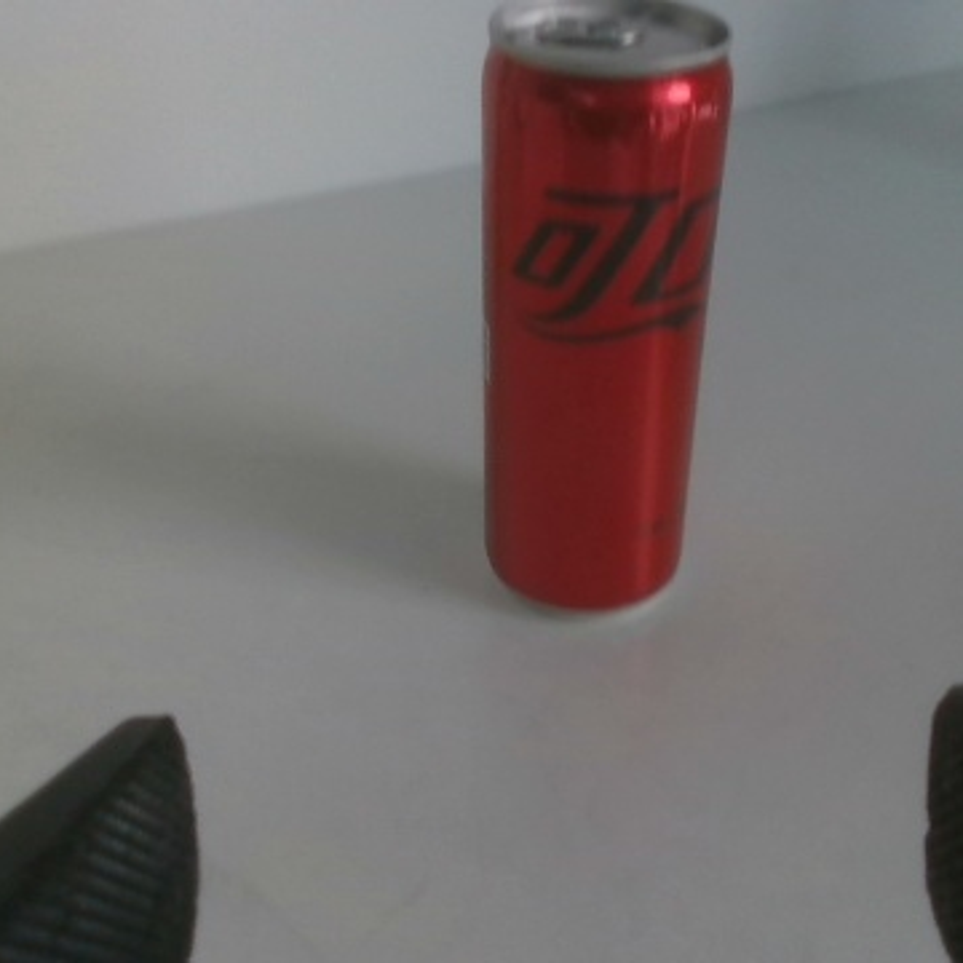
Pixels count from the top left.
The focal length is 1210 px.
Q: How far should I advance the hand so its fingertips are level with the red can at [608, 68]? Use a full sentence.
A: In the pointing direction, the distance still to close between the jaws and the red can at [608, 68] is 15.7 cm.
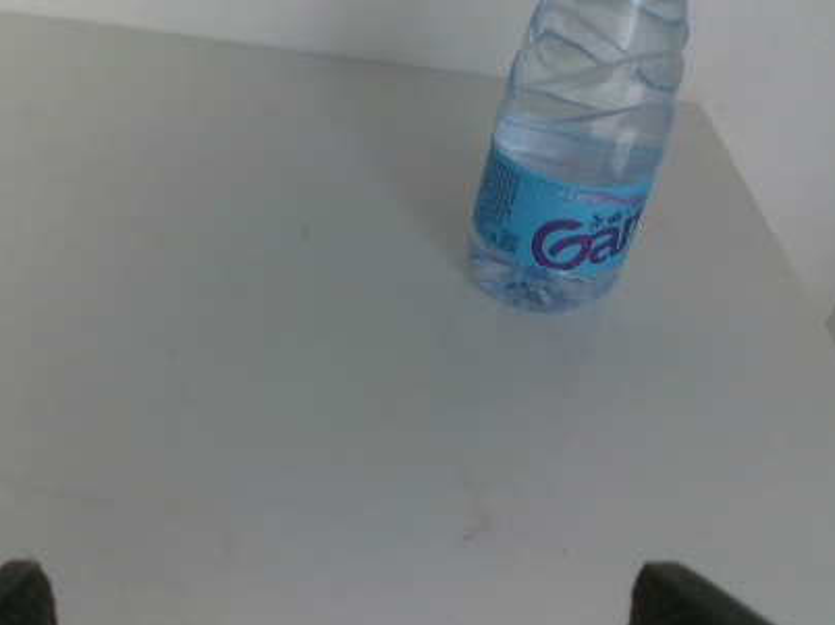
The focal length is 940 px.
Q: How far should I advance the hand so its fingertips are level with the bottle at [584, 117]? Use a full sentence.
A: In the pointing direction, the distance still to close between the jaws and the bottle at [584, 117] is 26.0 cm.
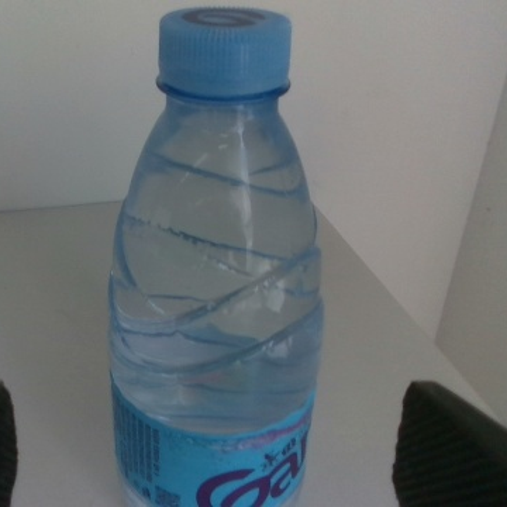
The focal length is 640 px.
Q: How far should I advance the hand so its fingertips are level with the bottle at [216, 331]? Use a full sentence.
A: In the pointing direction, the distance still to close between the jaws and the bottle at [216, 331] is 5.6 cm.
